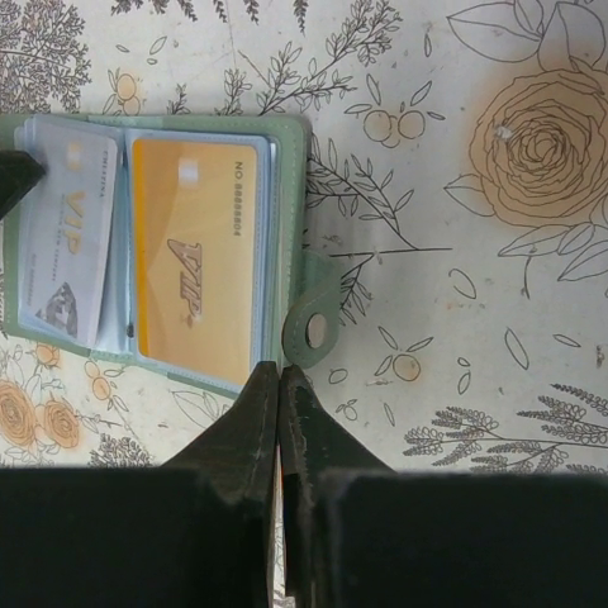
From the image, estimate how long the orange credit card really is.
Options: 1.9 in | 3.3 in
Answer:
3.3 in
Roughly how far is the orange credit card at pixel column 194, row 176 from the card holder at pixel column 291, row 275 in the actual scene?
Options: 3.2 in | 5.4 in | 1.9 in
Answer:
1.9 in
